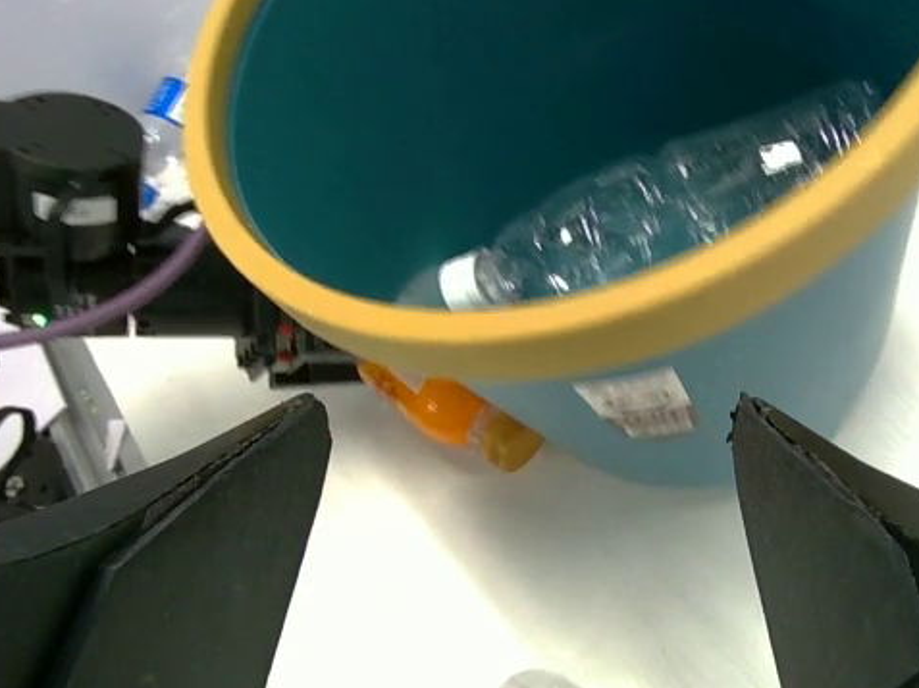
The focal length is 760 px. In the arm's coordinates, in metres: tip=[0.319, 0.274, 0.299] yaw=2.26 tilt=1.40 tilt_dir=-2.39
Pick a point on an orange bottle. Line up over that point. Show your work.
Orange bottle: pixel (449, 413)
Spot straight below the gripper: (725, 617)
Gap right in the picture ~ -0.141 m
Gap up in the picture ~ 0.111 m
Picture right, in the arm's axes = (cos(yaw), sin(yaw)) = (cos(2.26), sin(2.26)) = (-0.636, 0.772)
Picture up, in the arm's axes = (-sin(yaw), cos(yaw)) = (-0.772, -0.636)
Move = gap right * picture right + gap up * picture up = -0.141 * (-0.636, 0.772) + 0.111 * (-0.772, -0.636) = (0.004, -0.179) m
Target = tip + move = (0.319, 0.274) + (0.004, -0.179) = (0.323, 0.095) m
Length of the move = sqrt(0.004**2 + (-0.179)**2) = 0.179 m
Already lined up (within 0.02 m)? 0.179 >= 0.02, so no
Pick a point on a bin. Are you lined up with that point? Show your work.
Bin: pixel (600, 51)
Spot straight below the gripper: (725, 617)
Gap right in the picture ~ -0.015 m
Gap up in the picture ~ 0.238 m
Picture right, in the arm's axes = (cos(yaw), sin(yaw)) = (cos(2.26), sin(2.26)) = (-0.636, 0.772)
Picture up, in the arm's axes = (-sin(yaw), cos(yaw)) = (-0.772, -0.636)
Move = gap right * picture right + gap up * picture up = -0.015 * (-0.636, 0.772) + 0.238 * (-0.772, -0.636) = (-0.174, -0.163) m
Target = tip + move = (0.319, 0.274) + (-0.174, -0.163) = (0.145, 0.111) m
Length of the move = sqrt((-0.174)**2 + (-0.163)**2) = 0.238 m
Lined up (within 0.02 m)? 0.238 >= 0.02, so no
